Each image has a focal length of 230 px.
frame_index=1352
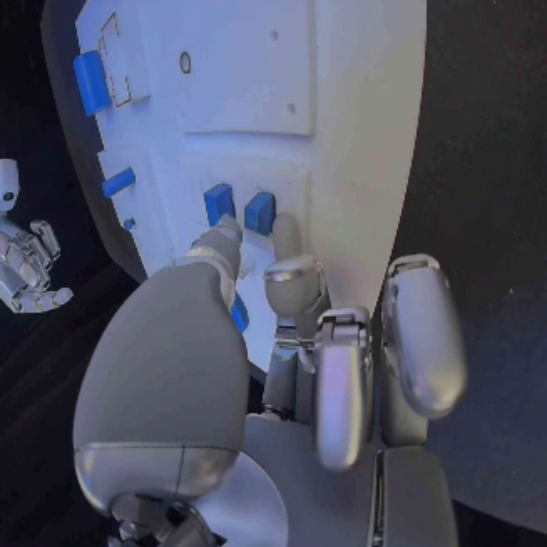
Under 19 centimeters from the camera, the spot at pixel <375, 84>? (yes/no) Yes
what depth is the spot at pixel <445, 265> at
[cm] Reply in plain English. It's 10.9 centimeters away.
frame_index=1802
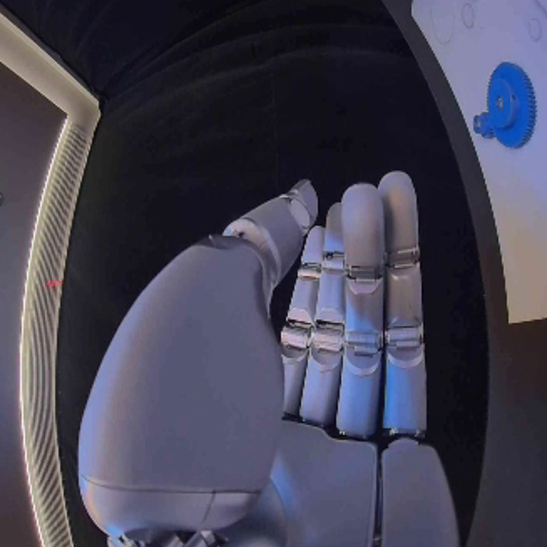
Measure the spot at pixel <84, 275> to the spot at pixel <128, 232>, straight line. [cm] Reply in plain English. approx 40.5 centimeters
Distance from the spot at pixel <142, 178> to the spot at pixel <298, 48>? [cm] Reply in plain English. I'd say 74.8 centimeters.
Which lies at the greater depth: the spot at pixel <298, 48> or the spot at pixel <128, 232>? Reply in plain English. I think the spot at pixel <128, 232>.
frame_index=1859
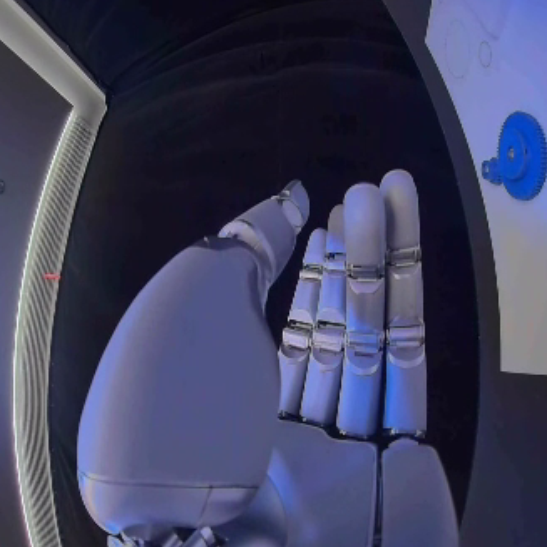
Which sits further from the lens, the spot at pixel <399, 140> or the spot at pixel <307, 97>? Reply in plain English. The spot at pixel <307, 97>, it's more distant.
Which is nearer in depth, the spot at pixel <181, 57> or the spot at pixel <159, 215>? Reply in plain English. Looks like the spot at pixel <159, 215>.
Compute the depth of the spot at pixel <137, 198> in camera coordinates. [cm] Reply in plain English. Looks like 83.9 centimeters.
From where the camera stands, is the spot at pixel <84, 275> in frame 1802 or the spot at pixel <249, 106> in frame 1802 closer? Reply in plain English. Pretty sure it's the spot at pixel <249, 106> in frame 1802.
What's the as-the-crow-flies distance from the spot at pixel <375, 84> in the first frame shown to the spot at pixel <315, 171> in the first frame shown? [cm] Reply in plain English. Close to 5.0 centimeters.
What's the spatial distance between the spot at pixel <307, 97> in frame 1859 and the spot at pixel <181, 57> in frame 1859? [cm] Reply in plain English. Looks like 87.8 centimeters.
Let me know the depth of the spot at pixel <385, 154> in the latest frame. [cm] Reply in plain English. About 54.0 centimeters from the camera.
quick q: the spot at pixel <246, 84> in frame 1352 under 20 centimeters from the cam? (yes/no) Yes
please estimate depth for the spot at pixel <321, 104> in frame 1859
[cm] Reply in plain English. Somewhere near 63.2 centimeters.
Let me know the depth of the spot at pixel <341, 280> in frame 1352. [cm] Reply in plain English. That's 14.7 centimeters.
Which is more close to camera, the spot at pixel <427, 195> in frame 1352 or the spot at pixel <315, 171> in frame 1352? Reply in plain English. Should be the spot at pixel <427, 195> in frame 1352.
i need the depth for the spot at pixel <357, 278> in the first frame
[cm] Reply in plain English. 14.0 centimeters.
